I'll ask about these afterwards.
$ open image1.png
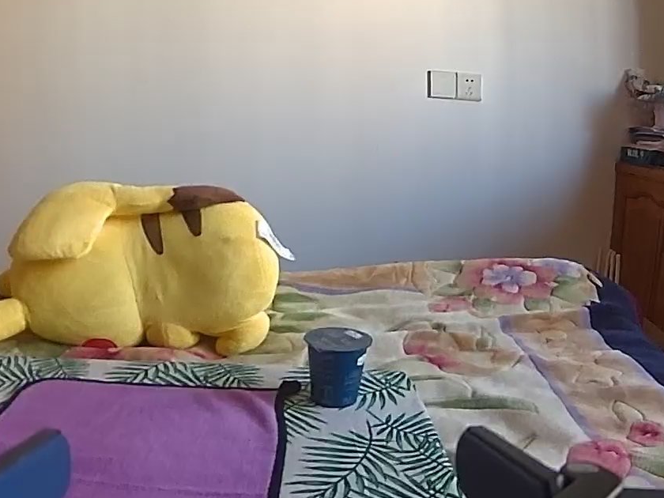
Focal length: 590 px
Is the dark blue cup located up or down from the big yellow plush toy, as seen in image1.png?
Down.
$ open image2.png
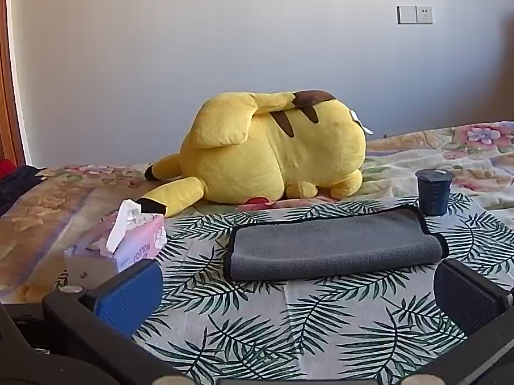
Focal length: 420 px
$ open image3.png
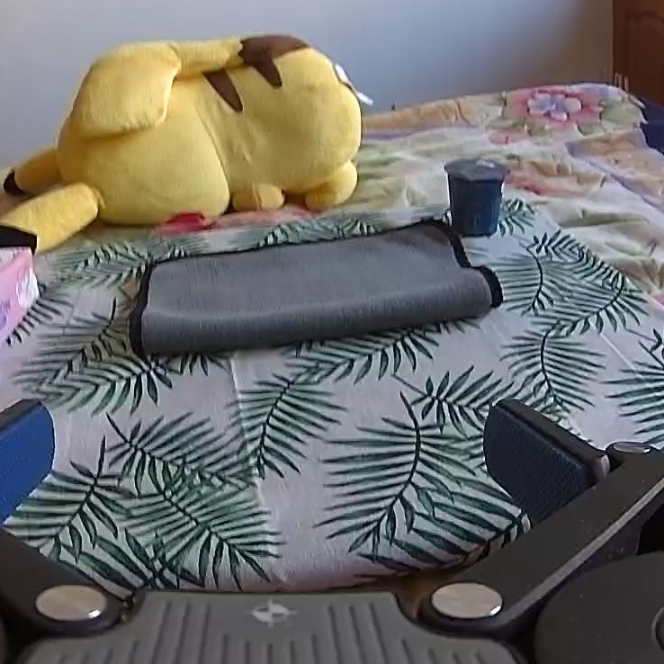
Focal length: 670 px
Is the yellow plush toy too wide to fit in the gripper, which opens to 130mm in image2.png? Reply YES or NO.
YES.
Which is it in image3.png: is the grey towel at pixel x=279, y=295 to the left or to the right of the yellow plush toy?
Right.
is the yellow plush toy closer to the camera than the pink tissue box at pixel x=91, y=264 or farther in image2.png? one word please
Farther.
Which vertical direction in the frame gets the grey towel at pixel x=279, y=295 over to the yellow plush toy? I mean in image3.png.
Up.
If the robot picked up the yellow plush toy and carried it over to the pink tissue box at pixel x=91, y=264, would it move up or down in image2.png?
Down.
